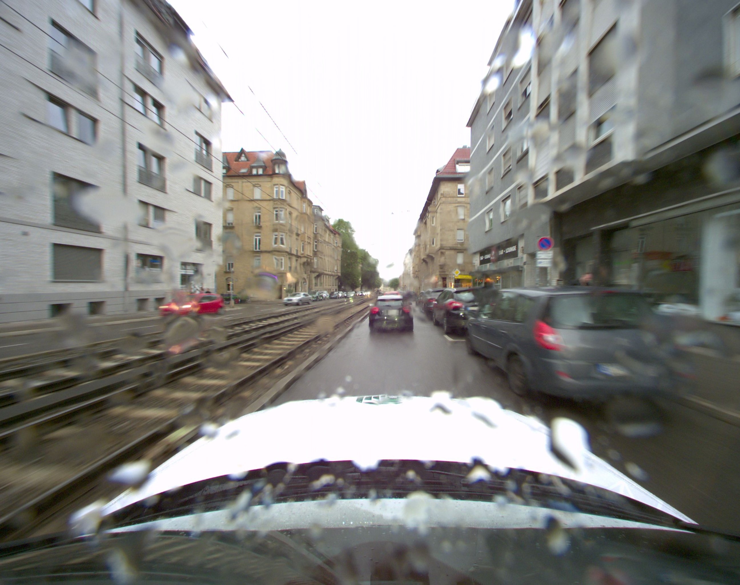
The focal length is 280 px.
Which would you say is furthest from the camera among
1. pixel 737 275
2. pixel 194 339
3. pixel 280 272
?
pixel 280 272

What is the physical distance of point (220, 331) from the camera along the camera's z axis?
1121 cm

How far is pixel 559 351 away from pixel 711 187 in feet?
21.0

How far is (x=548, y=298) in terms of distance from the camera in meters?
3.63

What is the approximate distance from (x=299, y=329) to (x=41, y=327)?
10228mm

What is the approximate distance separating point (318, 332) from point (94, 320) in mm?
12215

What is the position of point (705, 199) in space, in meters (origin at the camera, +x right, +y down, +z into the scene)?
(7.04, -1.91, 5.91)

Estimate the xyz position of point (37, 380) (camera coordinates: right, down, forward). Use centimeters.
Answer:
(-635, 166, 521)

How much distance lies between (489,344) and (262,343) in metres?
6.56

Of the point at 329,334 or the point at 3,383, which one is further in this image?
the point at 329,334

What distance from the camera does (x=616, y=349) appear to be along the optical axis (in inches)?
124

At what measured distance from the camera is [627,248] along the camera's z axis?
9.34m

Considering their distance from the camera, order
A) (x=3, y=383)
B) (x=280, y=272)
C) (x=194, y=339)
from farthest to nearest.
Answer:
1. (x=280, y=272)
2. (x=194, y=339)
3. (x=3, y=383)

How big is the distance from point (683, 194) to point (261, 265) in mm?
42091

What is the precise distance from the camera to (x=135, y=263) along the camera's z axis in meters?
17.5

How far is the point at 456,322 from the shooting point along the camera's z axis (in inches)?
363

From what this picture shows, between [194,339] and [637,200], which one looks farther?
[194,339]

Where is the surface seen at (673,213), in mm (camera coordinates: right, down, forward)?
(7094, -1814, 6588)

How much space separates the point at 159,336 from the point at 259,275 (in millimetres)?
33671

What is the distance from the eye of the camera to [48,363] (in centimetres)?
565

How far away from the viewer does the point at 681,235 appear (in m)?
8.39

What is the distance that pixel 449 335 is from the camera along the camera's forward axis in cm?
948
